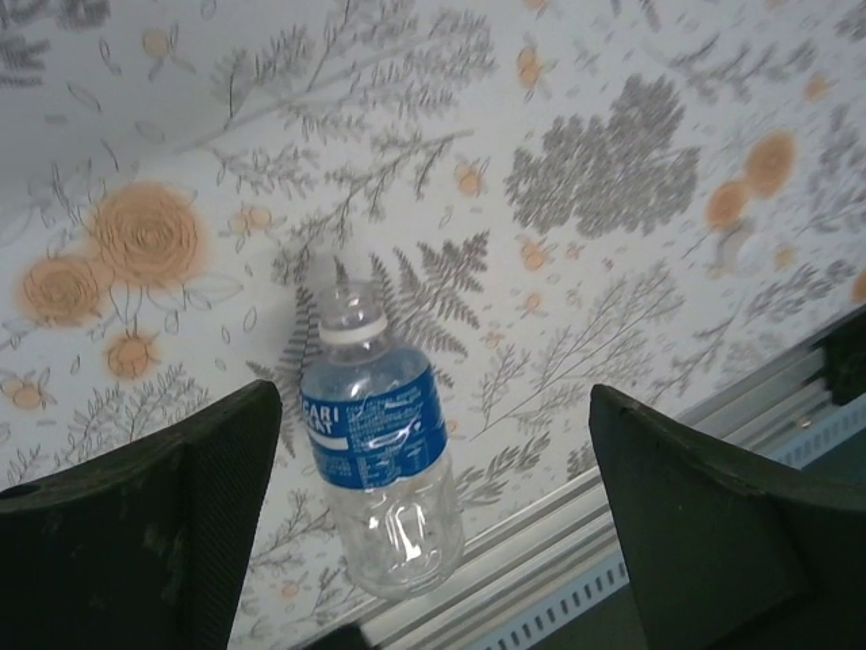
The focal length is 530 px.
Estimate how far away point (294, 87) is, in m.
0.232
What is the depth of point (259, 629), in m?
0.316
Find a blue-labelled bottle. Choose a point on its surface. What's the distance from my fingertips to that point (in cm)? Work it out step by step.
Where the fingertips would meet: pixel (432, 393), depth ~ 14.9 cm
Blue-labelled bottle: pixel (374, 419), depth ~ 22.8 cm
Ahead = object depth - fingertip depth = 22.8 - 14.9 = 7.9 cm
Right of the fingertips ~ -2.4 cm
Down from the fingertips ~ 2.1 cm
Total distance = sqrt(ahead**2 + right**2 + down**2) = sqrt(7.9**2 + (-2.4)**2 + 2.1**2) = 8.5 cm
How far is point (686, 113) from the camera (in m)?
0.306
